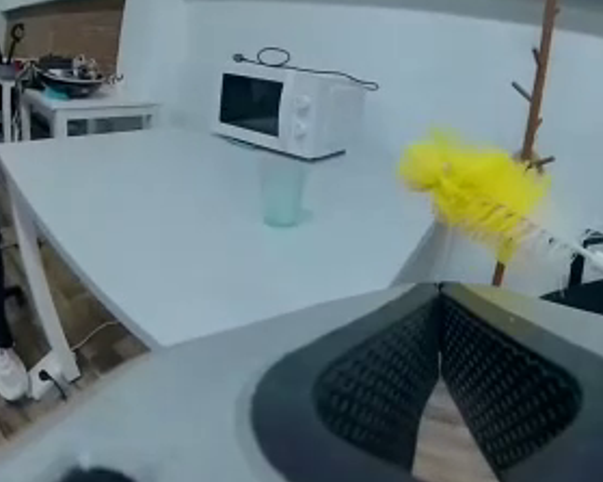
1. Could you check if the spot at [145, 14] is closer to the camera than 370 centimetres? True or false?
True.
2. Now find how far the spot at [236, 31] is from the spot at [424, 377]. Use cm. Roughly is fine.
A straight line from the spot at [424, 377] to the spot at [236, 31] would be 188 centimetres long.
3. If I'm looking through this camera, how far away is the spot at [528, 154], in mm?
The spot at [528, 154] sits 798 millimetres from the camera.
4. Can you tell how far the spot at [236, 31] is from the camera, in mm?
The spot at [236, 31] has a depth from the camera of 1563 millimetres.
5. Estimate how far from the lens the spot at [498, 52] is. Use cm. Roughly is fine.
The spot at [498, 52] sits 88 centimetres from the camera.
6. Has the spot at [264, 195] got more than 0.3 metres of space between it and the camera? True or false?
True.
